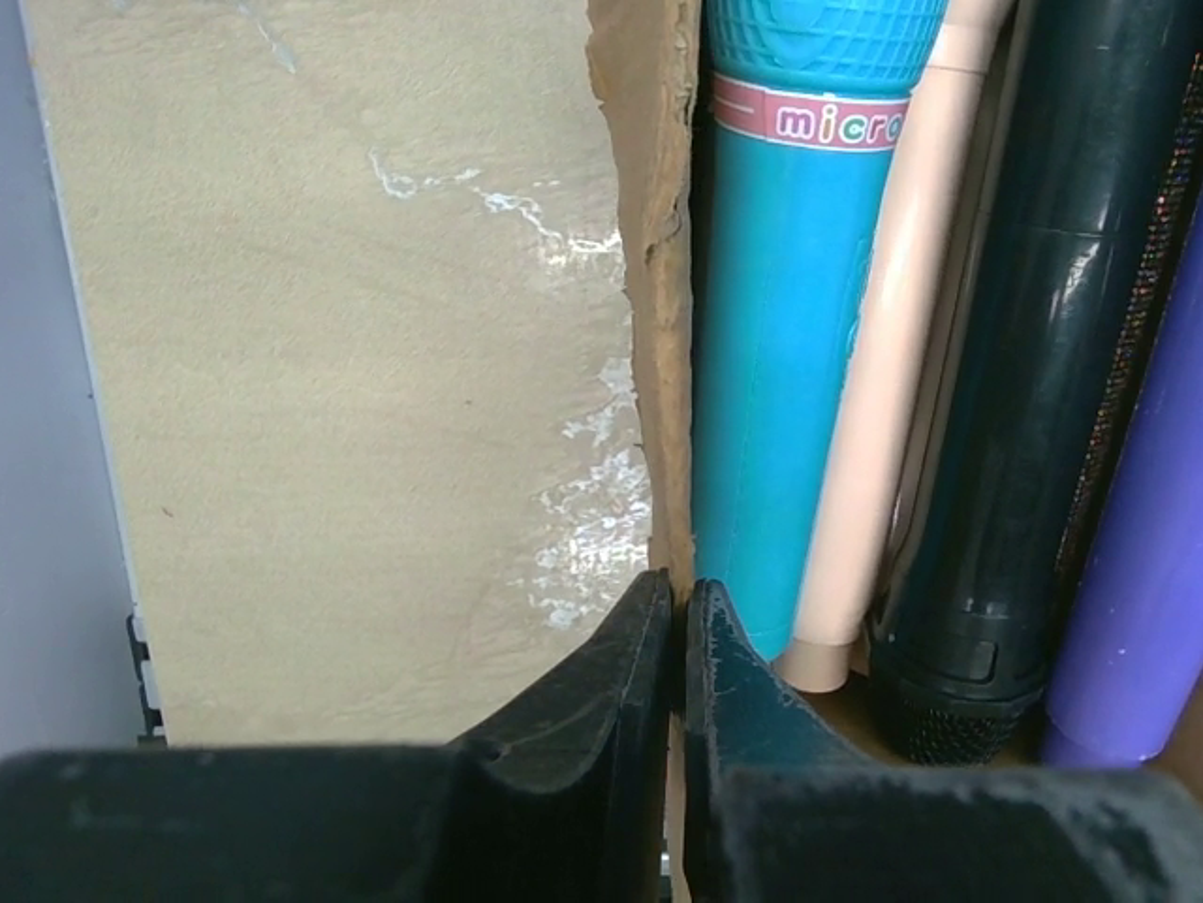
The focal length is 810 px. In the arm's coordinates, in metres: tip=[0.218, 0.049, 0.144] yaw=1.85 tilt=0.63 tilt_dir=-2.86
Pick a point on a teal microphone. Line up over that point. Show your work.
Teal microphone: at (782, 339)
Spot straight below the gripper: (692, 529)
Error right in the image ~ 0.019 m
Error up in the image ~ 0.044 m
Image right, in the arm's axes = (cos(yaw), sin(yaw)) = (cos(1.85), sin(1.85)) = (-0.276, 0.961)
Image up, in the arm's axes = (-sin(yaw), cos(yaw)) = (-0.961, -0.276)
Move = error right * image right + error up * image up = 0.019 * (-0.276, 0.961) + 0.044 * (-0.961, -0.276) = (-0.048, 0.006) m
Target = tip + move = (0.218, 0.049) + (-0.048, 0.006) = (0.170, 0.055) m
Length of the move = sqrt((-0.048)**2 + 0.006**2) = 0.048 m
Lined up before moving (within 0.02 m)? 0.048 >= 0.02, so no
